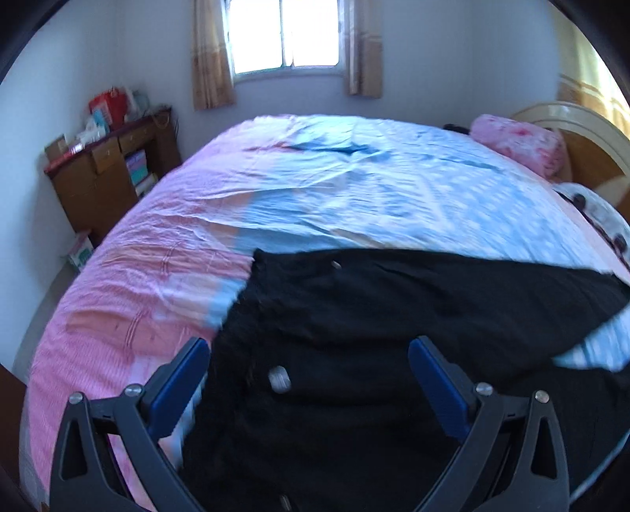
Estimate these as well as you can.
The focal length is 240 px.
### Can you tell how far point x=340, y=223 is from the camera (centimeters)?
36.3 cm or so.

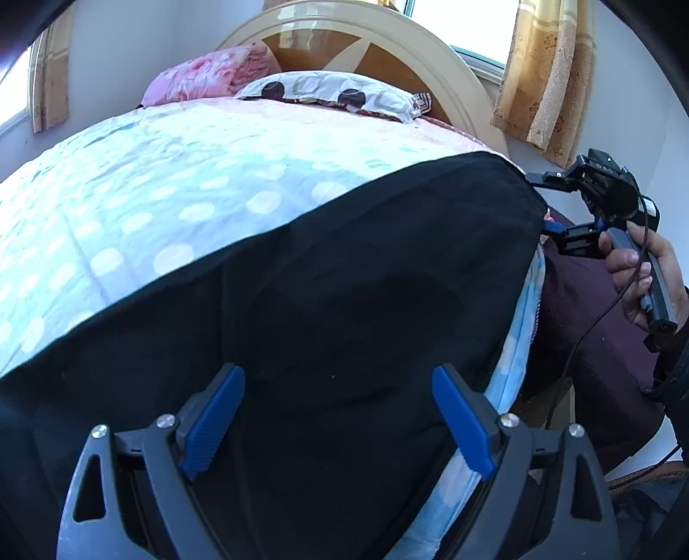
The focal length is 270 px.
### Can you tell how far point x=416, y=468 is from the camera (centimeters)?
9.9 cm or so.

